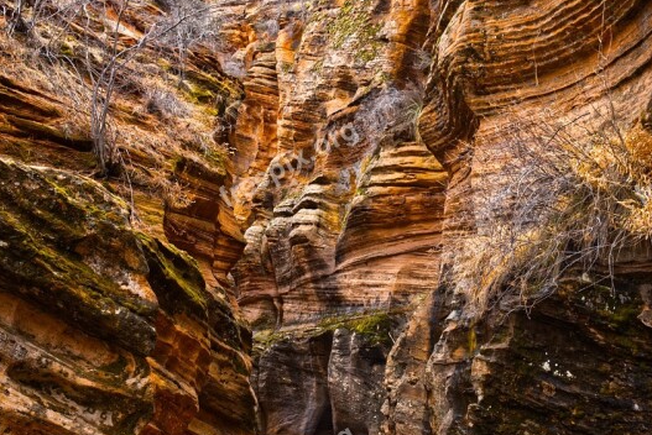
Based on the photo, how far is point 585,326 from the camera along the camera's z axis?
6688 millimetres

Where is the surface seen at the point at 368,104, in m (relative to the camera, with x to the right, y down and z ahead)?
(1.40, -3.78, 21.33)

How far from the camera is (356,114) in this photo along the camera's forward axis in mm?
21672

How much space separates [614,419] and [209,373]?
5.85 metres

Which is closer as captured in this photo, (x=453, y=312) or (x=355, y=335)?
(x=453, y=312)

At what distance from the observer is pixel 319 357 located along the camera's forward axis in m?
18.6

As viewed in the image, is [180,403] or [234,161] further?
[234,161]

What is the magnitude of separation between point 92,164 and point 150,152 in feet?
4.76

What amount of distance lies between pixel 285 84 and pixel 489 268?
20.7 m

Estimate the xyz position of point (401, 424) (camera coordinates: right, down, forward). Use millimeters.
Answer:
(1409, 3874, 12092)

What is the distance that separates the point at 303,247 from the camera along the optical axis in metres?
19.9

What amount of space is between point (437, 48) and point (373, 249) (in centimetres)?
794

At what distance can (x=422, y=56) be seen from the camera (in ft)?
66.9

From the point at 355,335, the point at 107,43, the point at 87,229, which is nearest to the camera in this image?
the point at 87,229

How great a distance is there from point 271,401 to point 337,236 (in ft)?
17.4

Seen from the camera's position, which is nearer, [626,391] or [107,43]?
[626,391]

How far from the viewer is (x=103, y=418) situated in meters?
5.66

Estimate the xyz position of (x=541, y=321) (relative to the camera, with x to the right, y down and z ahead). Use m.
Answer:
(2.33, 1.13, 7.00)

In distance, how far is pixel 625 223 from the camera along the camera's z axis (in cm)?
605

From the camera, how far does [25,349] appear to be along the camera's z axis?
5.42 m

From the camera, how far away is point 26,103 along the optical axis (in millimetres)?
9722

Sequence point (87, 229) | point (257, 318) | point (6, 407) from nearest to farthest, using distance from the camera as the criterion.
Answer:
point (6, 407), point (87, 229), point (257, 318)

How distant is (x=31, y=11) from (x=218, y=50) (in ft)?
54.5
